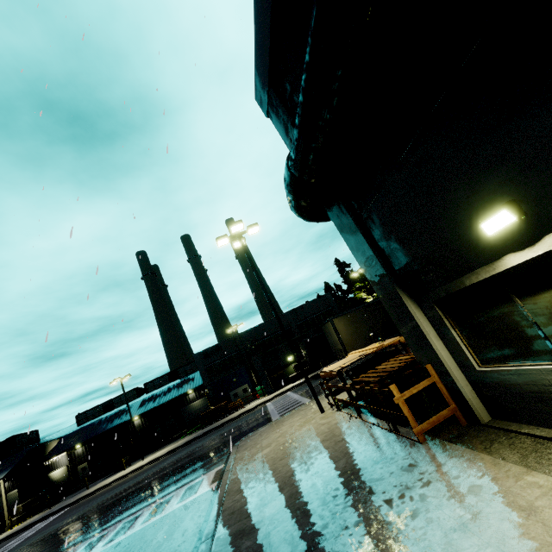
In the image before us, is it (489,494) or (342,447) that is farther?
(342,447)

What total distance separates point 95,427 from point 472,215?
183ft

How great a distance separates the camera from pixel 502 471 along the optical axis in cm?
390

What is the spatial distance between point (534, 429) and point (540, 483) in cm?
152

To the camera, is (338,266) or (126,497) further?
(338,266)

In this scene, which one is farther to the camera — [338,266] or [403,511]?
[338,266]

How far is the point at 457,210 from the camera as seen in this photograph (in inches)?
173

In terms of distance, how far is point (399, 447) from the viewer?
5988 mm

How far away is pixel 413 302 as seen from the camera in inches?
245

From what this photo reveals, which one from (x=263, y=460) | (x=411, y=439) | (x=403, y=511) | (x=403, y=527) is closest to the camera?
(x=403, y=527)

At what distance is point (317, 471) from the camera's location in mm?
6801

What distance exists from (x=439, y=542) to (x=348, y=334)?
612 inches

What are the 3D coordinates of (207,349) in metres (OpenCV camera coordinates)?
(-10.95, 11.77, 44.06)

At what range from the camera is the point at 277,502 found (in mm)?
6262

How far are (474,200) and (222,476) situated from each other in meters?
12.6

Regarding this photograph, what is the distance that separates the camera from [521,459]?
416 centimetres

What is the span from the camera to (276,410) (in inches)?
847

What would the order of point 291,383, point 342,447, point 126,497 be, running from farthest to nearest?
point 291,383
point 126,497
point 342,447

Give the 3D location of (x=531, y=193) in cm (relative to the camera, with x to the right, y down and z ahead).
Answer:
(313, -101, 338)

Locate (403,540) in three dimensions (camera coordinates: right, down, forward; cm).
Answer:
(165, 343, 358)

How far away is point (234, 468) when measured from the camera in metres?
10.6

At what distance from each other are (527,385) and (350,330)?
47.0 ft

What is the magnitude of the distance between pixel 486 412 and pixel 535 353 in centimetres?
199
